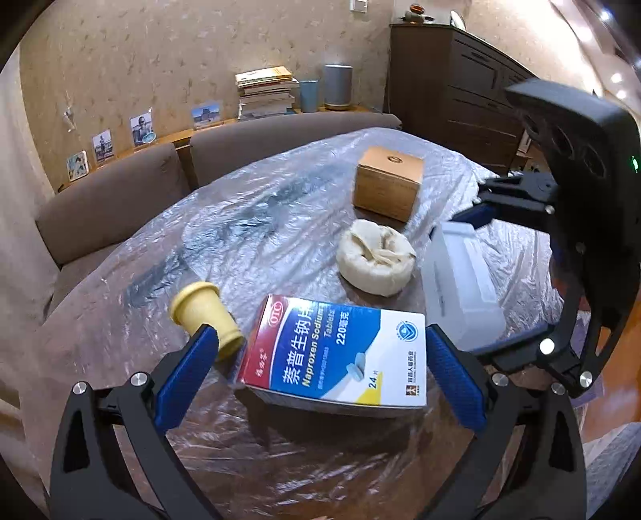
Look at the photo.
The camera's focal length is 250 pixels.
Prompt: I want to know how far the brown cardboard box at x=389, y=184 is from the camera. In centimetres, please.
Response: Somewhere near 20.0cm.

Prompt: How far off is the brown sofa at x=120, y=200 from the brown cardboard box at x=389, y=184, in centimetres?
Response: Roughly 108.9cm.

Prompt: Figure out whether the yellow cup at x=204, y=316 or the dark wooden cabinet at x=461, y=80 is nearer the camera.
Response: That would be the yellow cup.

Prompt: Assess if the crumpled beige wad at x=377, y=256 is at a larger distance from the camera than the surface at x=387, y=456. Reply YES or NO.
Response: YES

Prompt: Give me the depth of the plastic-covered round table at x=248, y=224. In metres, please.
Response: 0.215m.

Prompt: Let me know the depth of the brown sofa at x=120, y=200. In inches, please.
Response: Estimated at 30.6in.

